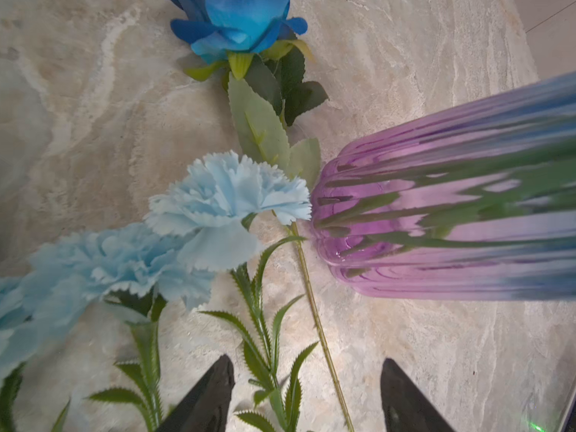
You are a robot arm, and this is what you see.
From where the camera sits, does the spot at [390, 324] lie nearer than the vase at [504, 205]? Write 1 for yes and 0 for no. 0
Can you tell if the spot at [473, 271] is more than 0.044 metres away from the camera? Write 1 for yes and 0 for no. 1
I need to know: is the spot at [528, 326] nearer the camera than the spot at [503, 166] is? Write 1 for yes and 0 for no. 0
Is the gap between the camera and the spot at [389, 139] smaller than 0.18 metres? Write 1 for yes and 0 for no. 1
Farther one, the spot at [106, 390] or the spot at [215, 197]? spot at [106, 390]
If I drew a straight line from the vase at [504, 205] to the spot at [389, 139], how long would it be (m)? 0.063
Please give distance of the spot at [503, 166] from the spot at [215, 197]. Answer in m. 0.108
